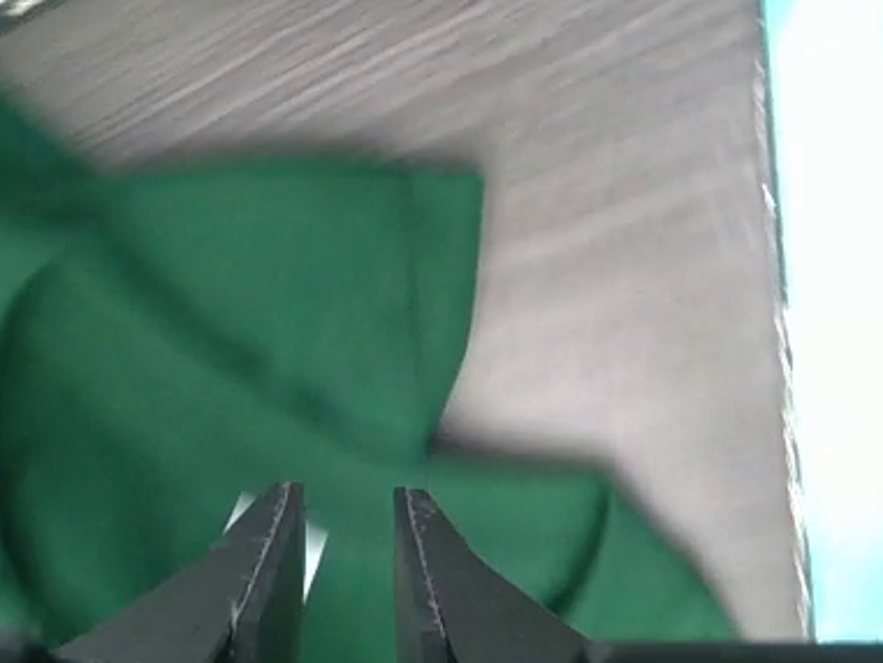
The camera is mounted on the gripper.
Question: In the direction the fingers point, how far is the green cloth at 49,362 ahead of the jaws? Measure in mm.
Answer: 61 mm

Question: What side-to-side motion aligns the claw with the green cloth at 49,362? Measure in mm.
Answer: Left 71 mm

